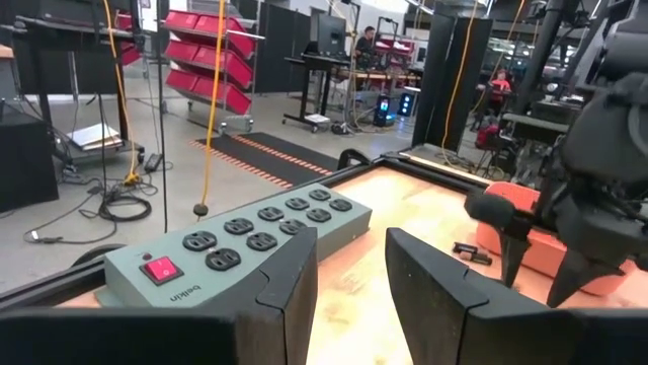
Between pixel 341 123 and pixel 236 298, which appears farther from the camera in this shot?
pixel 341 123

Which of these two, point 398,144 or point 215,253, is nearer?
point 215,253

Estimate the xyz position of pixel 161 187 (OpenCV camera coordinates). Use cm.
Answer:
(-122.1, 0.8, 241.1)

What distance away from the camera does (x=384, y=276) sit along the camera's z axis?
40.2 cm

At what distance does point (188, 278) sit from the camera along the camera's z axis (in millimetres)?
287

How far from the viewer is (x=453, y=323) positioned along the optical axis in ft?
0.207

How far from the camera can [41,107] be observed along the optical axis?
229.1 cm

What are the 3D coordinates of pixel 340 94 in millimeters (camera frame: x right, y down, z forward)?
(206, -1350, 4868)

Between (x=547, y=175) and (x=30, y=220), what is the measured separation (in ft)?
8.067

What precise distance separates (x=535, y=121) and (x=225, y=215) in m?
1.101

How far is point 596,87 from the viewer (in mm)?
286

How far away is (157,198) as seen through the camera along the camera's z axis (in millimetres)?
2256

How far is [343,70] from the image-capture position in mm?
4131

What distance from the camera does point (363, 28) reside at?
485.7cm

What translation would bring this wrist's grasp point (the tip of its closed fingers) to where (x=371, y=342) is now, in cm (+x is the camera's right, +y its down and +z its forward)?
(3.1, 12.7, 19.5)

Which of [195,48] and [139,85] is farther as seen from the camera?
[139,85]

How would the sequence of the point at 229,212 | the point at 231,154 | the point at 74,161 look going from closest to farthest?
the point at 229,212
the point at 74,161
the point at 231,154

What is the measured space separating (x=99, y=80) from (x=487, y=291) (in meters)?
4.140

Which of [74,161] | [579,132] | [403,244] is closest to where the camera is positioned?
[403,244]

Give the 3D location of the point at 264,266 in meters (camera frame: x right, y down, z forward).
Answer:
(-0.014, 0.019, 0.076)

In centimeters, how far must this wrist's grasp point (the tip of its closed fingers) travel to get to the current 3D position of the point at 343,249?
33.9

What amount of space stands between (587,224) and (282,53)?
5305 mm

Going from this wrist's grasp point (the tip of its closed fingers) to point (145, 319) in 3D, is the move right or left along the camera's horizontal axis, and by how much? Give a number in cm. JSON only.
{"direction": "left", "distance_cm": 2.9}

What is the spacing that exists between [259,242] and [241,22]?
144.37 inches

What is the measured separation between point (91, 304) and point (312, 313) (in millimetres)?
302

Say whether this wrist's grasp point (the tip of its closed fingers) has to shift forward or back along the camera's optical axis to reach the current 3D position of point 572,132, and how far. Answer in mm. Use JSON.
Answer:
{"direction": "forward", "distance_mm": 147}

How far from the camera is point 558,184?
0.314 metres
